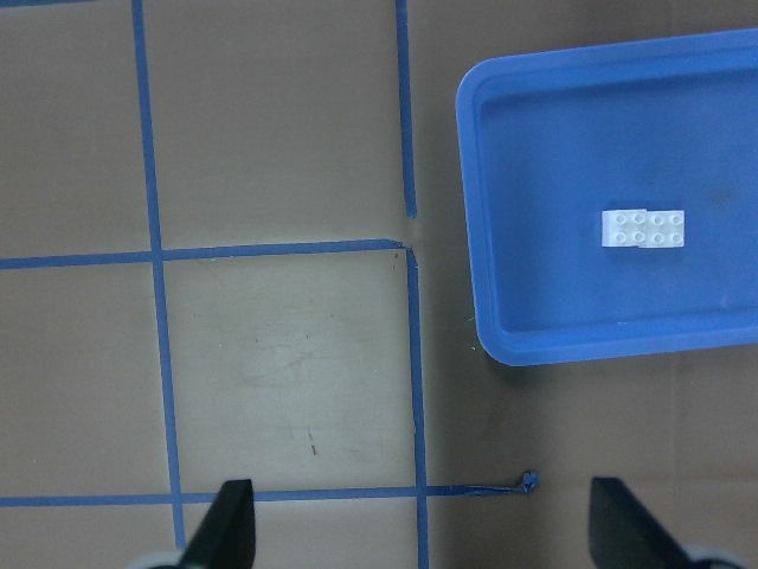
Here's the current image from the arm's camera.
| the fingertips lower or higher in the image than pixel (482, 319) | lower |
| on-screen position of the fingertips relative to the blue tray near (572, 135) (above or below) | below |
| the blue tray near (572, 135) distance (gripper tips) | 42 cm |
